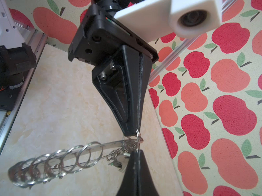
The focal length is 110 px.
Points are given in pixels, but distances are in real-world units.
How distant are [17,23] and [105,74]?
2.231 feet

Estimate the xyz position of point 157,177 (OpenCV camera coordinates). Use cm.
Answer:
(12.8, 35.6, 53.8)

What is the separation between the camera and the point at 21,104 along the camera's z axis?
1.214 ft

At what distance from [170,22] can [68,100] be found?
1.581ft

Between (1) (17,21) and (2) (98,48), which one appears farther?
(1) (17,21)

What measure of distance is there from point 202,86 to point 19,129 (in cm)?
82.6

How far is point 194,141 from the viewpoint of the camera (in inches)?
24.53

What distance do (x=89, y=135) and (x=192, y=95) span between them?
0.616m

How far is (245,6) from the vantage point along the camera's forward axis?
534 millimetres

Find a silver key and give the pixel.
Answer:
(121, 162)

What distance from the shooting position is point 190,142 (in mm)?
636

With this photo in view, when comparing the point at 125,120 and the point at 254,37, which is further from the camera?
the point at 254,37

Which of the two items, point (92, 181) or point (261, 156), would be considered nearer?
point (92, 181)

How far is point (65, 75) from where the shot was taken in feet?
1.707

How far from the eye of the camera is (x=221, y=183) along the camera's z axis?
505 mm

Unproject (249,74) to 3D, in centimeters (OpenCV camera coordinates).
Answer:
(56.8, -10.7, 49.1)

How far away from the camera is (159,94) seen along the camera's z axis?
2.891 ft

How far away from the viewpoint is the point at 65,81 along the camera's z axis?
1.655 ft
